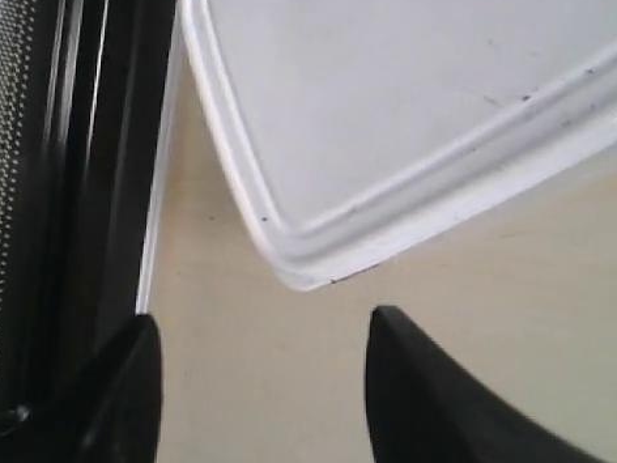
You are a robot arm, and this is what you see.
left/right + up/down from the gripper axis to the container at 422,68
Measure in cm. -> right 4.3 centimetres / up 4.2 centimetres
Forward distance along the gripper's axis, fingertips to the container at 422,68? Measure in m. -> 0.075 metres
